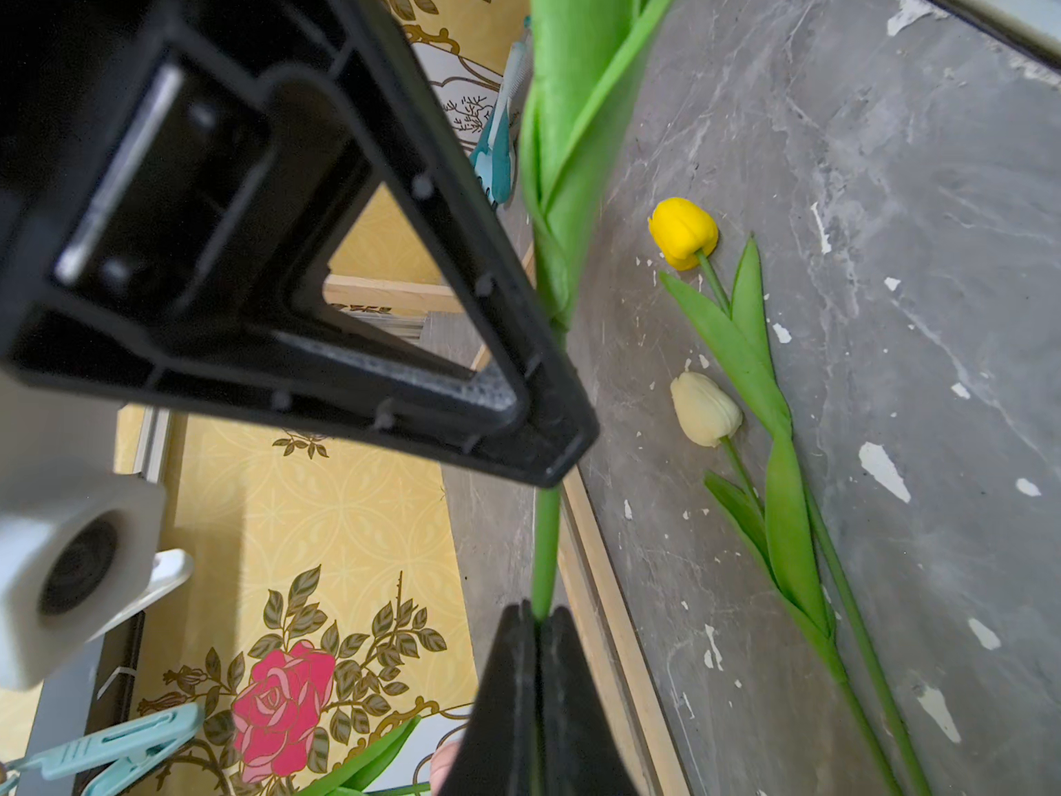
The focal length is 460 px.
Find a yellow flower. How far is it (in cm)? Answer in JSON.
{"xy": [684, 232], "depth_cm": 27.8}
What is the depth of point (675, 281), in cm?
27.3
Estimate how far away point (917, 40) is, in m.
0.20
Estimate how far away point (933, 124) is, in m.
0.20
